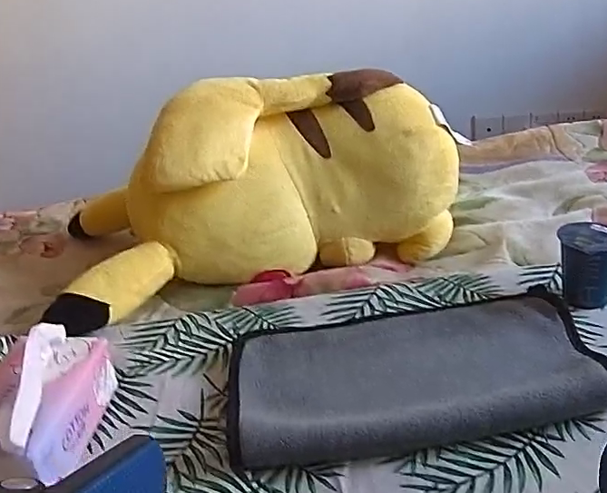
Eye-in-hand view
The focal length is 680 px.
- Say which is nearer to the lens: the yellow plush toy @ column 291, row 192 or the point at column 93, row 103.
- The yellow plush toy @ column 291, row 192
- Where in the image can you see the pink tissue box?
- column 55, row 401
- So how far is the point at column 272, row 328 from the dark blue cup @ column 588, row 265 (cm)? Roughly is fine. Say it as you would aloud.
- Thirty centimetres
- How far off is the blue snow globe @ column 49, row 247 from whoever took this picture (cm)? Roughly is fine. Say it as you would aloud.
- Not in view
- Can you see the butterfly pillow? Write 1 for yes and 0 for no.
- 0
